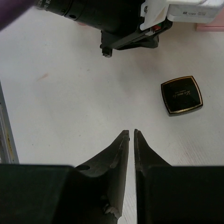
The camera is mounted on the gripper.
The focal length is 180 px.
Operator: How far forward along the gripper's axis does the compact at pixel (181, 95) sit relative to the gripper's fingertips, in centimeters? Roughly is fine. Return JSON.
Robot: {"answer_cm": 15}
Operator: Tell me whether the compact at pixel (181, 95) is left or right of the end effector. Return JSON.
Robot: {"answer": "right"}
